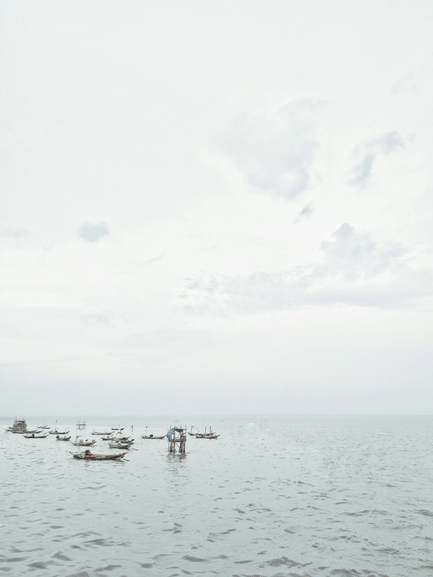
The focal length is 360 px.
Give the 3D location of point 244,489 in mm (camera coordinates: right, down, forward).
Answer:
(2460, 17820, 32094)

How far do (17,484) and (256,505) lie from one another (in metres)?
21.4

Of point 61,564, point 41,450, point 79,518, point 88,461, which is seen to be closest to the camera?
point 61,564

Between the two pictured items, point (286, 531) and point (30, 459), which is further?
point (30, 459)

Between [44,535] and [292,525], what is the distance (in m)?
14.1

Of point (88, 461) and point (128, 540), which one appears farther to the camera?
point (88, 461)

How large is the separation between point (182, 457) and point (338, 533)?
38229mm

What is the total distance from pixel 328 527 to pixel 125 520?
12.4m

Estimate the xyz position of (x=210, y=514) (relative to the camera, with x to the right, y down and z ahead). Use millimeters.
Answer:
(-409, 15082, 24156)

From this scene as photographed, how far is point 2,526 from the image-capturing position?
796 inches

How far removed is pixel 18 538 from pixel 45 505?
7.58m

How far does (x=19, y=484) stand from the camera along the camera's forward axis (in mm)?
32188

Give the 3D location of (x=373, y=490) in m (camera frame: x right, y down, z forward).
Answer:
(14.23, 18.33, 32.88)

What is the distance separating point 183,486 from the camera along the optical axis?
3325 centimetres

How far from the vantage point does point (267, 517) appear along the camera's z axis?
23672 millimetres

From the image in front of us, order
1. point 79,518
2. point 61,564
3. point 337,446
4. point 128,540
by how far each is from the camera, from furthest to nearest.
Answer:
point 337,446
point 79,518
point 128,540
point 61,564

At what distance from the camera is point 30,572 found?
47.7ft

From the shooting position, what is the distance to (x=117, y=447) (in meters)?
64.1

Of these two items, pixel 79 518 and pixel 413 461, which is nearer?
pixel 79 518

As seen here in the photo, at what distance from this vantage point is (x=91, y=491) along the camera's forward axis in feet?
98.3

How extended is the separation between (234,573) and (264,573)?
1271 millimetres

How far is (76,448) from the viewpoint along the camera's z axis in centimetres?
6875

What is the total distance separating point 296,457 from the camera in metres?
56.2
